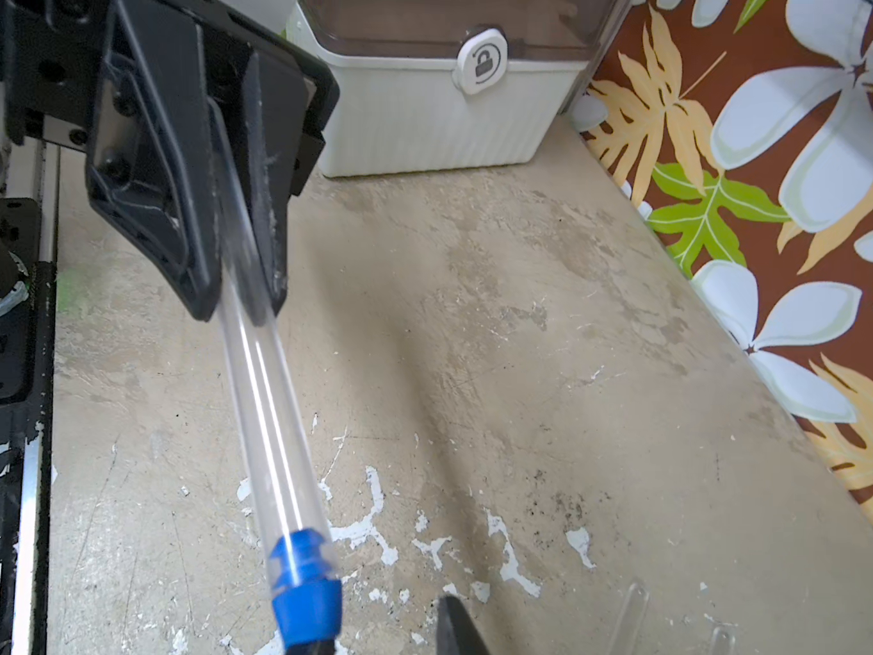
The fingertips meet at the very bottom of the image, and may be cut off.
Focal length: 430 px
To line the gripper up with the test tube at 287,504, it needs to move 20 mm to the left.
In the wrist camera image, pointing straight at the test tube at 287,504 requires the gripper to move up.
